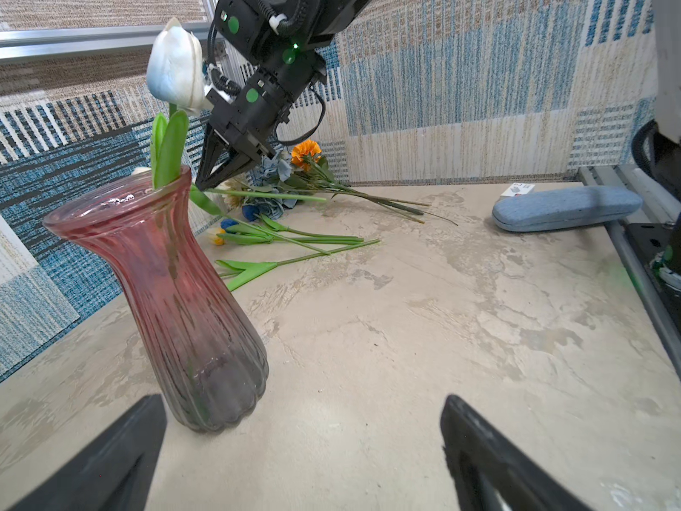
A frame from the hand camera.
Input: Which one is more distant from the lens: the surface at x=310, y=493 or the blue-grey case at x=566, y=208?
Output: the blue-grey case at x=566, y=208
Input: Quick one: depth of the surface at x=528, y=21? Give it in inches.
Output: about 19.5 in
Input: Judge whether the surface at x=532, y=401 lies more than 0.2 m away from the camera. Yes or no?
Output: yes
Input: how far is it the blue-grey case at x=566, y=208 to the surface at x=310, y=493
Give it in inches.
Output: about 17.4 in
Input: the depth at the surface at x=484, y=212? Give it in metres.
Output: about 0.511 m
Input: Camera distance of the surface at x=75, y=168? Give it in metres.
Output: about 0.441 m
